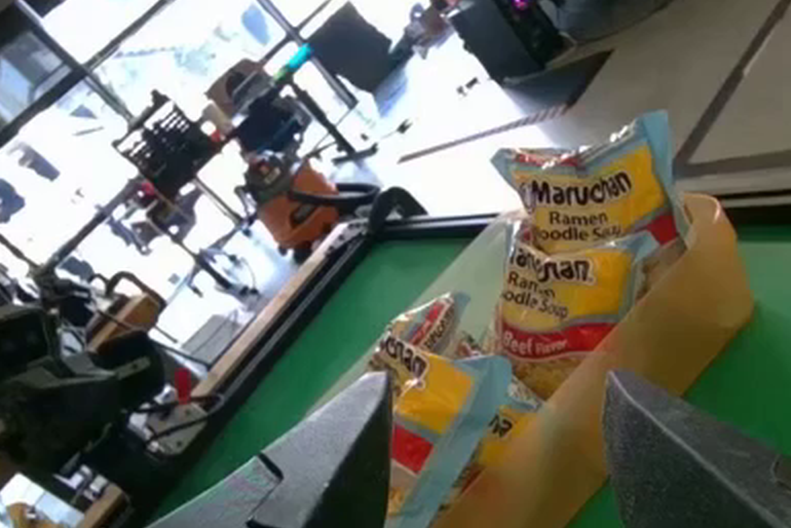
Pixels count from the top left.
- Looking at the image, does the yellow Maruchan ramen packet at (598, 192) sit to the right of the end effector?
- yes
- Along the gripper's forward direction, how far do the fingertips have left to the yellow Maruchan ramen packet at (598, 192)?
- around 30 cm
